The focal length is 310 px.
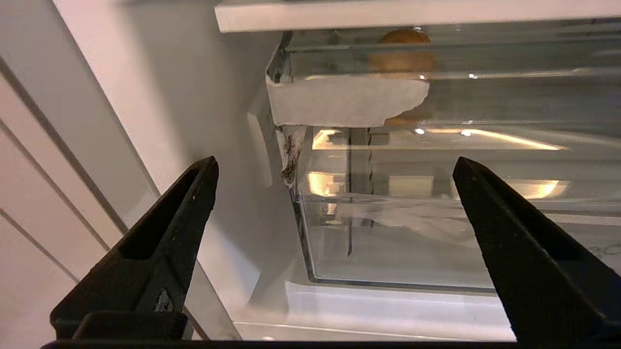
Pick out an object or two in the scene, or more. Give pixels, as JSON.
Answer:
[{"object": "clear bin", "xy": [436, 218]}]

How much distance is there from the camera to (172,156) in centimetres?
12.4
